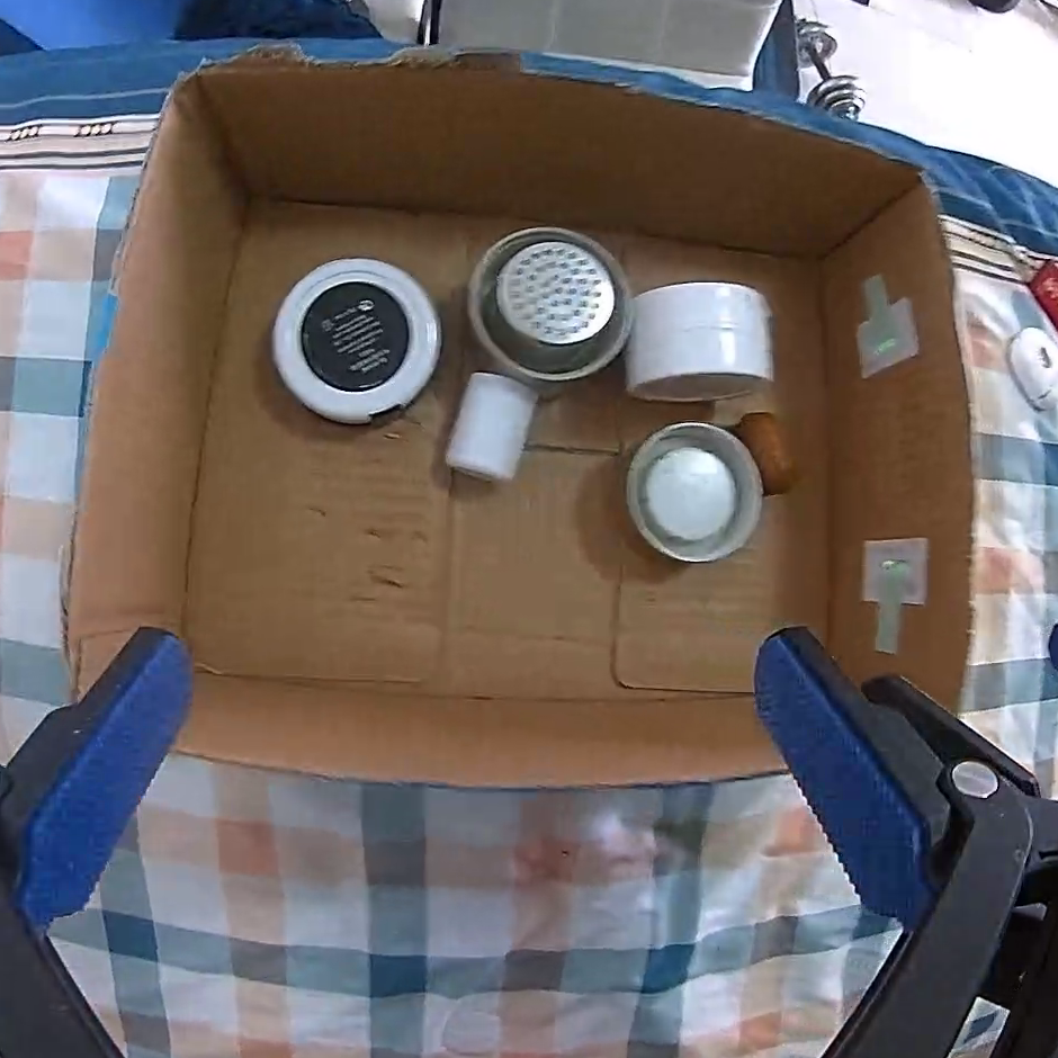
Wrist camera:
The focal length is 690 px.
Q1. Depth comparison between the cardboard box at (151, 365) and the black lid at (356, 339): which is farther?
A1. the black lid

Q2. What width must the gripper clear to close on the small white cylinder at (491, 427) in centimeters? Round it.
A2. around 3 centimeters

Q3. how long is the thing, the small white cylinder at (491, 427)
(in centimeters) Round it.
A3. around 5 centimeters

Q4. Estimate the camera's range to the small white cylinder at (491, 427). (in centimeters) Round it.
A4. around 30 centimeters

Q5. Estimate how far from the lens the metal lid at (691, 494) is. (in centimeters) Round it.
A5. around 30 centimeters

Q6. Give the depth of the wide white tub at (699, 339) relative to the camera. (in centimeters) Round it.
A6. around 27 centimeters

